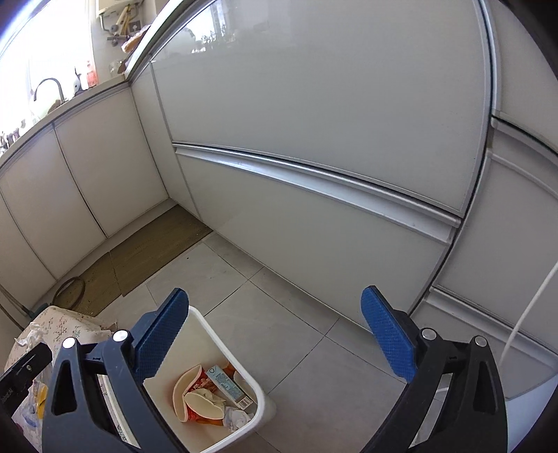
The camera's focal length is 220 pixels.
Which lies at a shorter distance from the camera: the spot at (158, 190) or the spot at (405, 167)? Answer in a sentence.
Between the spot at (158, 190) and the spot at (405, 167), the one closer to the camera is the spot at (405, 167).
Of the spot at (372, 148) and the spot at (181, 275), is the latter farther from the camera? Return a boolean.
true
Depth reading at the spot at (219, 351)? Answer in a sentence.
The camera sees the spot at (219, 351) at a depth of 15.5 inches.
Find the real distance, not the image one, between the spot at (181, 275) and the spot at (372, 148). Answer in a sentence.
The segment joining the spot at (181, 275) and the spot at (372, 148) has a length of 28.5 inches.
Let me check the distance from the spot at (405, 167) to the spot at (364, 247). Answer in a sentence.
The vector from the spot at (405, 167) to the spot at (364, 247) has a length of 5.3 inches.
